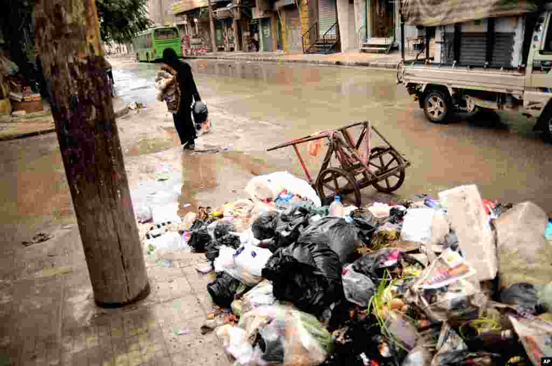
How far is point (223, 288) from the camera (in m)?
3.504
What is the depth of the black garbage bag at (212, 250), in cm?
425.0
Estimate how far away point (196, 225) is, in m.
4.910
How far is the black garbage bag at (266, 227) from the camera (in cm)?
421.5
